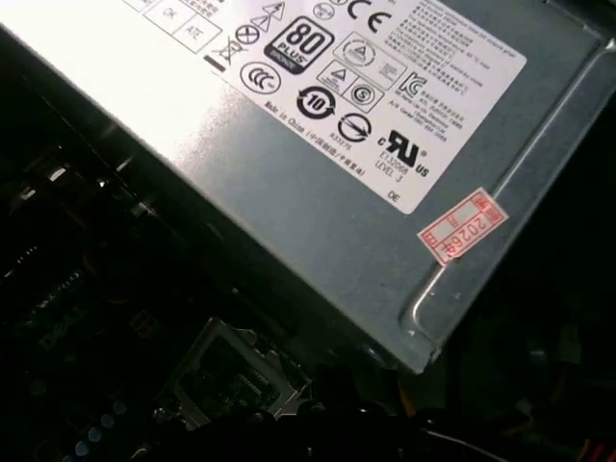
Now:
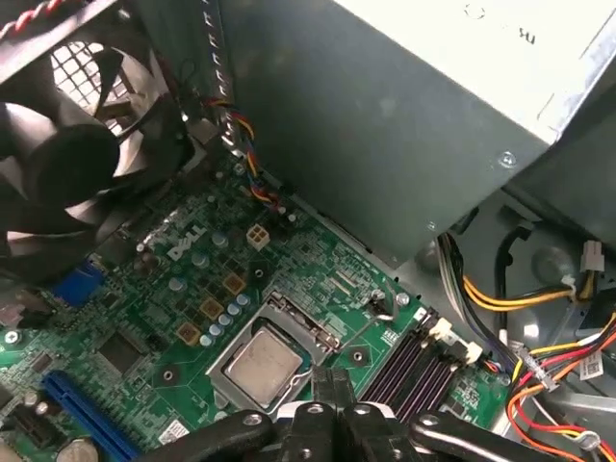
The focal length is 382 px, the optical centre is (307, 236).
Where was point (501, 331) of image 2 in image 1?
hidden
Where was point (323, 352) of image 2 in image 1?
out of view
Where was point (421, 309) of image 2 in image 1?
hidden
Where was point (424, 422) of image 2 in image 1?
on the gripper
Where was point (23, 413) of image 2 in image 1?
out of view
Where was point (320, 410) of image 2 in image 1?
on the gripper
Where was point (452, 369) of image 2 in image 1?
out of view
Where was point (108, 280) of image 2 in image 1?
out of view
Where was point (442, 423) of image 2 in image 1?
on the gripper
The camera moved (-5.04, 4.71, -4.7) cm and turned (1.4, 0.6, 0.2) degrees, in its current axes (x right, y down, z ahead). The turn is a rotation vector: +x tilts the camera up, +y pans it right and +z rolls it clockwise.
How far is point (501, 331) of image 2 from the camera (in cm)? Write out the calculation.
Same point in image 1: hidden, so can't triangulate
Depth by eye ≈ 23.1 cm
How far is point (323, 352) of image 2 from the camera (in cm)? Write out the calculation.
Same point in image 1: out of view, so can't triangulate
Depth by eye ≈ 21.7 cm
